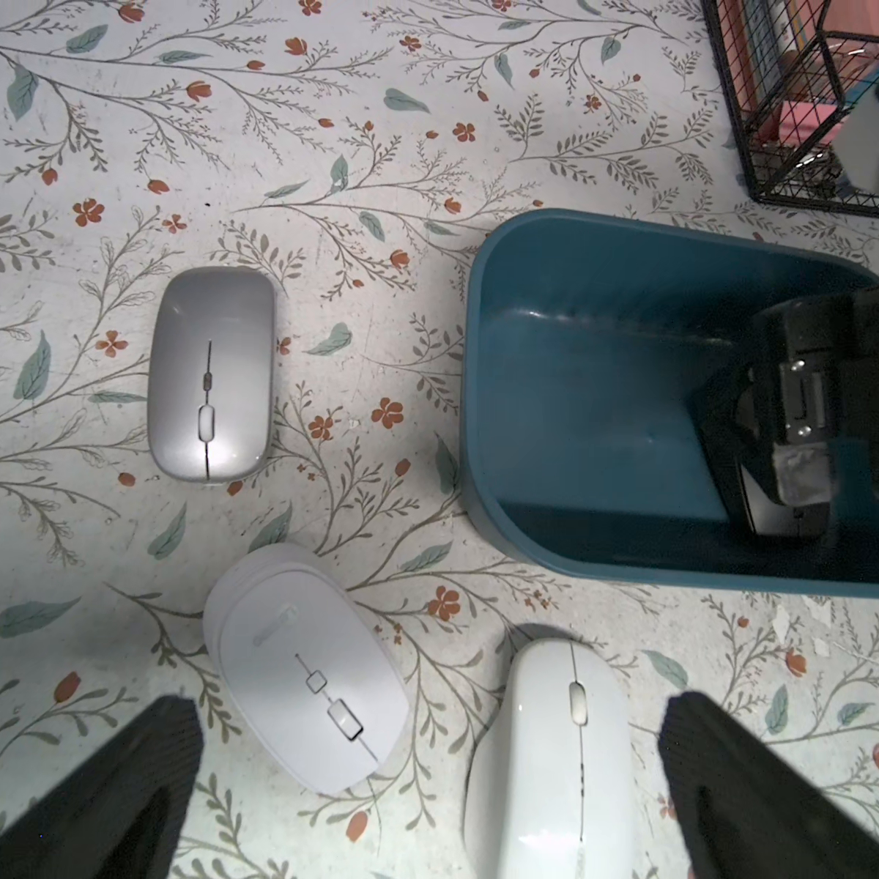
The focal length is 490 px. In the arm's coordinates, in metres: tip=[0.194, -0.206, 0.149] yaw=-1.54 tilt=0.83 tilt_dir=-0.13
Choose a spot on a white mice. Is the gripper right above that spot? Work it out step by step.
White mice: at (305, 669)
Going straight down, the gripper lands at: (376, 670)
Error right in the image: about -0.029 m
Error up in the image: about 0.002 m
Image right, in the arm's axes = (cos(yaw), sin(yaw)) = (cos(-1.54), sin(-1.54)) = (0.031, -1.000)
Image up, in the arm's axes = (-sin(yaw), cos(yaw)) = (1.000, 0.031)
Move = error right * image right + error up * image up = -0.029 * (0.031, -1.000) + 0.002 * (1.000, 0.031) = (0.001, 0.029) m
Goal = tip + move = (0.194, -0.206) + (0.001, 0.029) = (0.195, -0.177) m
Distance to move = sqrt(0.001^2 + 0.029^2) = 0.029 m
Lined up (within 0.02 m)? 0.029 >= 0.02, so no
